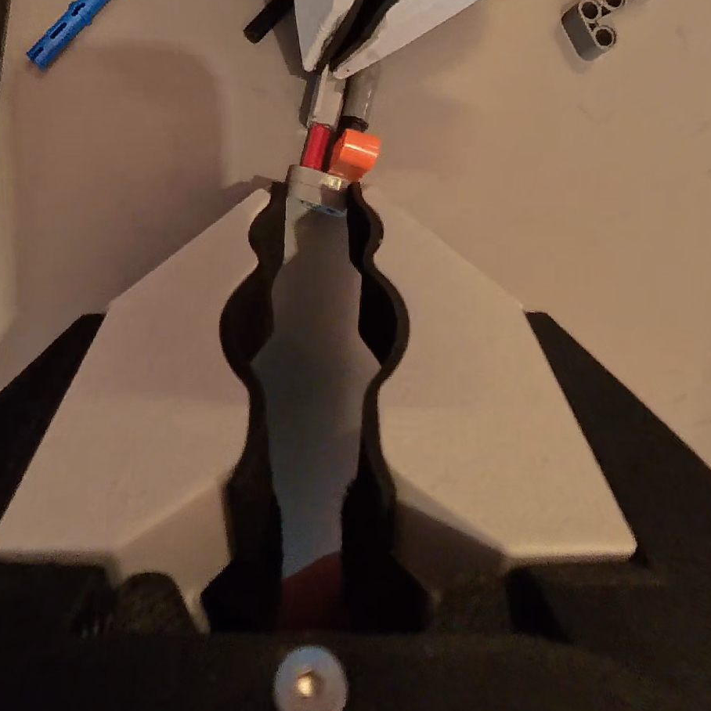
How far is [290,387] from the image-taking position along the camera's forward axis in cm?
15.6

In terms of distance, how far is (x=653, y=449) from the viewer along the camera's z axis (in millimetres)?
79

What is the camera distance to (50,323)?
0.14m

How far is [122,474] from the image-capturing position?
7.2 cm

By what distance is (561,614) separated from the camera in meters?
0.07

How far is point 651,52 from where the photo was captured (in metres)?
0.17

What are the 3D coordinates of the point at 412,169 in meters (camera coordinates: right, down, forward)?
(0.014, -0.049, 0.158)

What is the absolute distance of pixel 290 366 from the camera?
15.5cm

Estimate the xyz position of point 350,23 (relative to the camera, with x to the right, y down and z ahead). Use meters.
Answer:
(-0.001, -0.068, 0.119)

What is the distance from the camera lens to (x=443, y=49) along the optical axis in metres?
0.16

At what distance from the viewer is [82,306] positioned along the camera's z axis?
142 mm

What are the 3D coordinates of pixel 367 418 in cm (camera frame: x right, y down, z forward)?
(0.1, 0.7, 8.1)

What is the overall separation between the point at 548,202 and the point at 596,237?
16 millimetres
